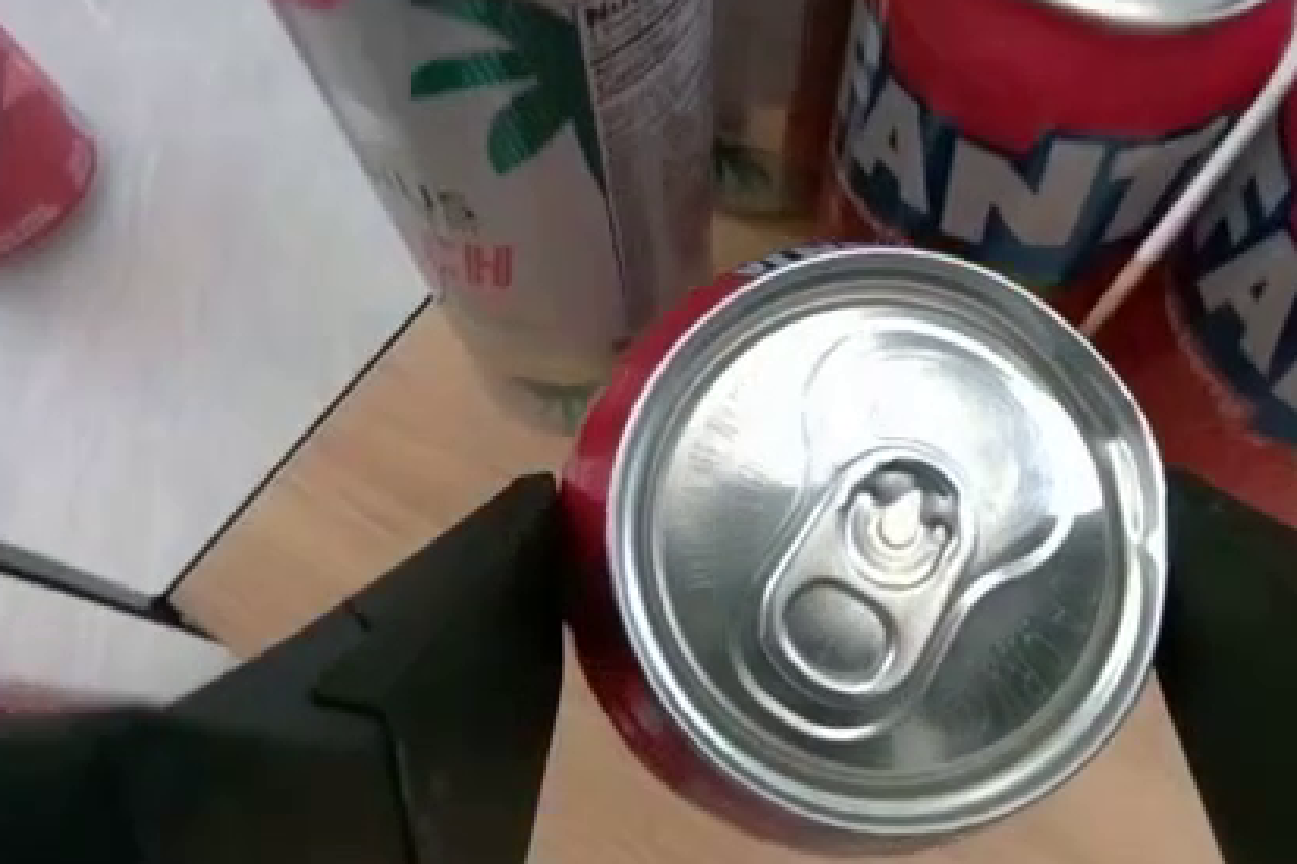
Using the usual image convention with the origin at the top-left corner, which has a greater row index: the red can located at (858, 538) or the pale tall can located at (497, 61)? the red can
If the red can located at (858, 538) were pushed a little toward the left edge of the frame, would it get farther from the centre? no
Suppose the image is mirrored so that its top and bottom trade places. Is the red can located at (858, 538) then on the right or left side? right
